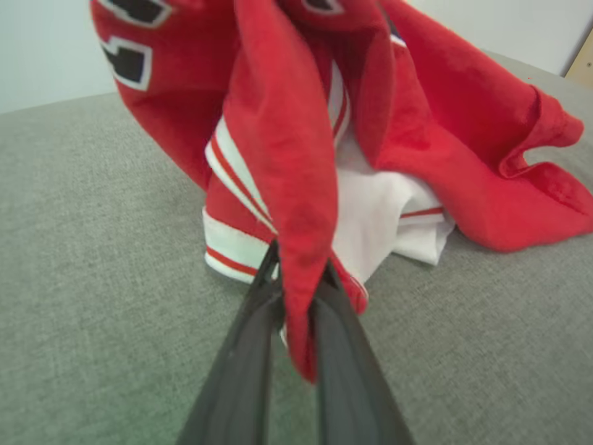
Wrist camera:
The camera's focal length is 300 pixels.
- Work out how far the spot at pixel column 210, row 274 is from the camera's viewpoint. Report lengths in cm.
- 13.4 cm
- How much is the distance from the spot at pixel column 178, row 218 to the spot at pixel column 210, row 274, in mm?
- 39 mm
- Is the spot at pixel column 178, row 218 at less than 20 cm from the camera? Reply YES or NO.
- YES
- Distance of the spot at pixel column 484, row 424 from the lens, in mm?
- 114 mm
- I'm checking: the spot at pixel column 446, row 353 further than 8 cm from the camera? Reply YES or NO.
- YES
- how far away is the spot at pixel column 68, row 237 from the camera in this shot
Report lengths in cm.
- 13.8 cm
